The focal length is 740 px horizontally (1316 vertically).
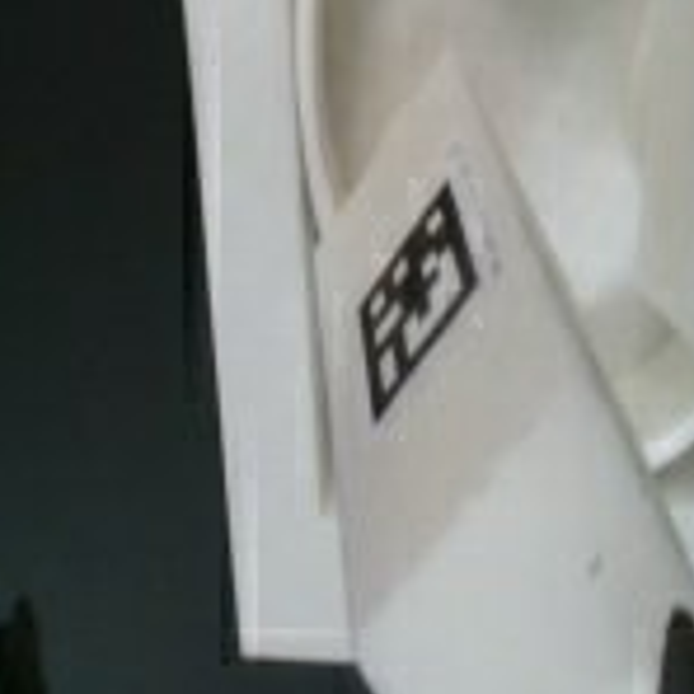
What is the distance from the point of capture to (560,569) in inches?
3.64

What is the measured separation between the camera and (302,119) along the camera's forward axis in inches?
5.72

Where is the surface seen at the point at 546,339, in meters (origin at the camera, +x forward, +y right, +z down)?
(0.096, 0.025, -0.001)

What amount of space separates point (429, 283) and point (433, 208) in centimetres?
1.1

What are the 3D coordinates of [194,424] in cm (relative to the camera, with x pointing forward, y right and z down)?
(19.1, -4.0, 1.1)

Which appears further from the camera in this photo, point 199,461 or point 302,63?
point 199,461

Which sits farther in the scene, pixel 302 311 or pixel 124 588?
pixel 124 588

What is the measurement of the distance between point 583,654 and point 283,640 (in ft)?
0.28

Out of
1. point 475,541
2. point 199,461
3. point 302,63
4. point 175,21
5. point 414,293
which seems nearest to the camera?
point 475,541

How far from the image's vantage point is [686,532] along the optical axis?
0.509 feet

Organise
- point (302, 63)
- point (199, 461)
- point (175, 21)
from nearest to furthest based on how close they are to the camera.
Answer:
point (302, 63), point (175, 21), point (199, 461)

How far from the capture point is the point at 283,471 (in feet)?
0.52

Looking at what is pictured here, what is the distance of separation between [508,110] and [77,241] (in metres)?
0.11

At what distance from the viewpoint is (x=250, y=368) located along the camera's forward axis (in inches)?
6.09

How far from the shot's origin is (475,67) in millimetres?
161

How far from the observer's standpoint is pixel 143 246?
18.2cm

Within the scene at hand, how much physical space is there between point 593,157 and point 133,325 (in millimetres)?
112

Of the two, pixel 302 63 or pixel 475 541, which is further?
pixel 302 63

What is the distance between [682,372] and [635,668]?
0.07 meters

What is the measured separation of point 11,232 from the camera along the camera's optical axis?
7.23 inches

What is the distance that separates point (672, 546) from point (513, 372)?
22mm

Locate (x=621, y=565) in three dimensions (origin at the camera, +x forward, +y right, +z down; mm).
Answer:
(92, 33, 15)

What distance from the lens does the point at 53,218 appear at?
182mm
